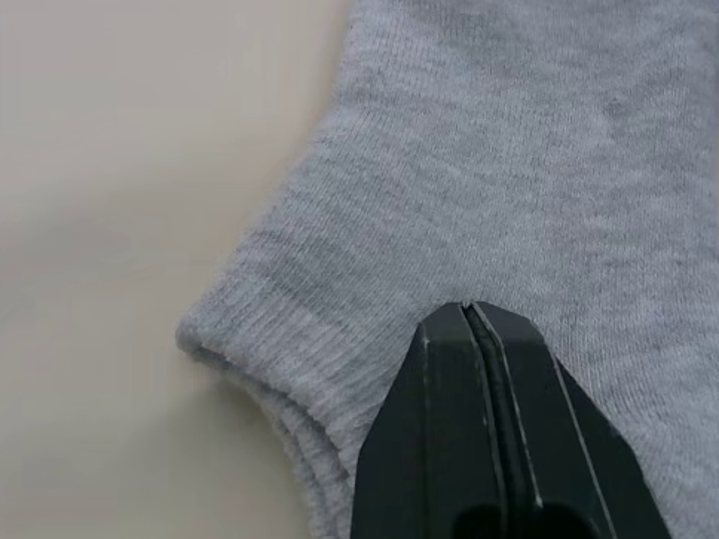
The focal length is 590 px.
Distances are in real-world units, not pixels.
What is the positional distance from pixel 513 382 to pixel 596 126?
6.9cm

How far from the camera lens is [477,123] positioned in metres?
0.11

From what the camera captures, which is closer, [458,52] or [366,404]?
[366,404]

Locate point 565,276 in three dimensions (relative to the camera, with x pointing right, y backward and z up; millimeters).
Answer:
(36, -100, -1)

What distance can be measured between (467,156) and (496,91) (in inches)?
0.71

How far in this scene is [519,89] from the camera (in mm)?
118

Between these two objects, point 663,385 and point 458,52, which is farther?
point 458,52

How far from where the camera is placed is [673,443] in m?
0.08

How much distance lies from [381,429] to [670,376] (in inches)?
2.02

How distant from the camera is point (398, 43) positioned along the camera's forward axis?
0.393 feet

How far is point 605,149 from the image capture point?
0.365ft

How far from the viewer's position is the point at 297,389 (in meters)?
0.08

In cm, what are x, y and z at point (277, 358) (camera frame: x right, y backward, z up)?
(-1.2, -8.6, -1.3)

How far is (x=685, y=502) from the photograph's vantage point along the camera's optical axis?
0.258ft

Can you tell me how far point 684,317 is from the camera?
0.306 feet

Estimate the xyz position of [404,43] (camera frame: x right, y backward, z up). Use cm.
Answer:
(0.9, -12.0, 4.6)

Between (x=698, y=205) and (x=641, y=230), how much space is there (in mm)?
13

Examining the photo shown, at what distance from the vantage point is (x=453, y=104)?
0.12 metres

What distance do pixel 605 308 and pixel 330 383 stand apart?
0.05 m
